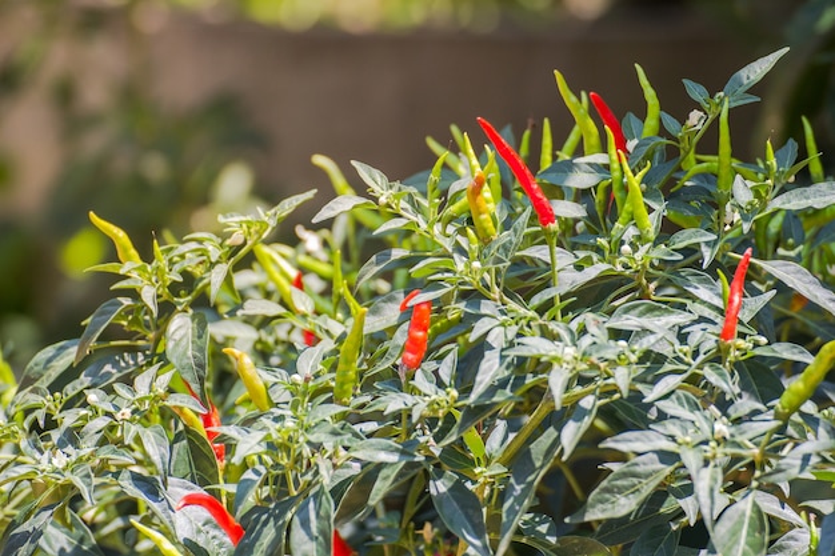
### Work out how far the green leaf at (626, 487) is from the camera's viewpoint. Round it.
About 61 cm

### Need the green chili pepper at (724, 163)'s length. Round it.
About 6 cm

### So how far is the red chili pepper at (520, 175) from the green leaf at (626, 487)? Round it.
About 15 cm

